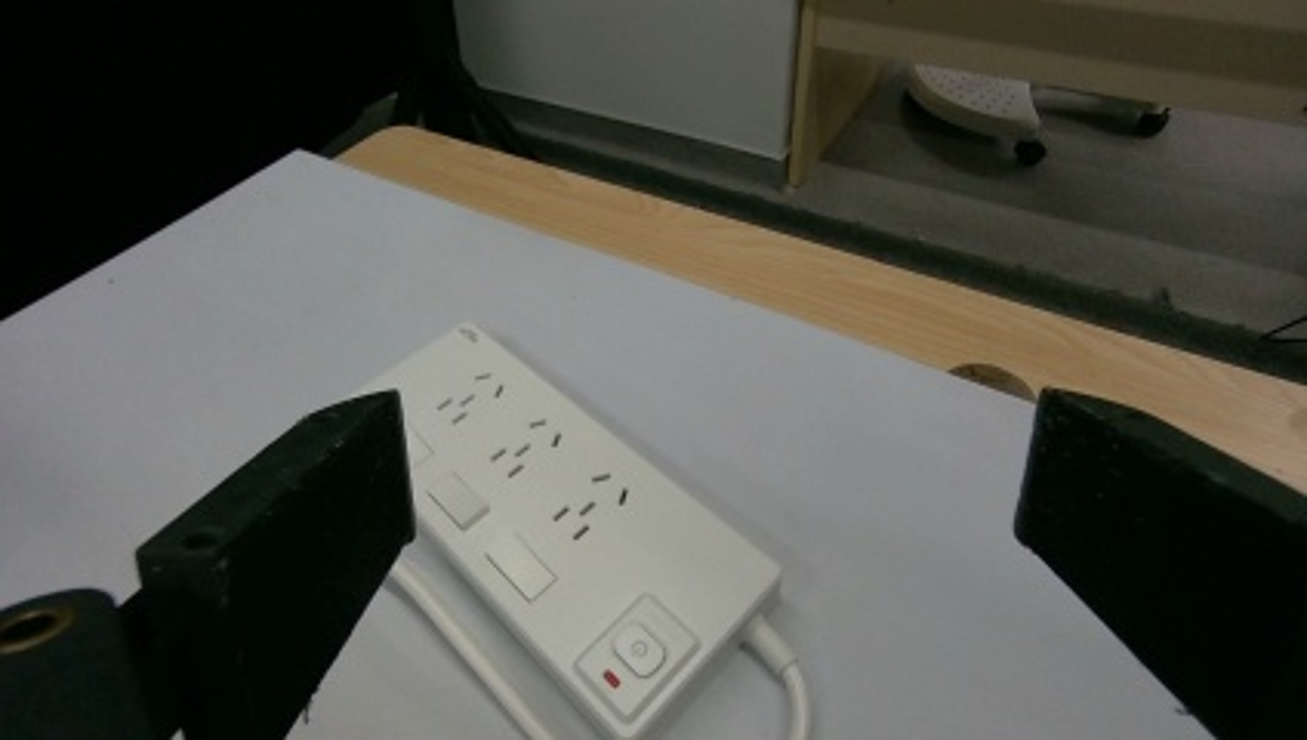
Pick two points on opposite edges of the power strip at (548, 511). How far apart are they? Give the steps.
True span ≈ 8.5 cm
Endpoints: (478, 586), (618, 438)
Apparent span = √((618 − 478)² + (586 − 438)²) = 204 px
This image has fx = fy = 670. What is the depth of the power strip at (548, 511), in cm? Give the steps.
Depth = focal length × true span ÷ apparent span = 670 × 8.5 ÷ 204 = 27.9 cm
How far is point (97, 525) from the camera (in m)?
0.319
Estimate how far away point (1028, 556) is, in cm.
27.8
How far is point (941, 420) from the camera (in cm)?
32.8
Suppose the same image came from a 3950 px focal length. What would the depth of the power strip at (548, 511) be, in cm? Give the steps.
Depth = focal length × true span ÷ apparent span = 3950 × 8.5 ÷ 204 = 164.6 cm
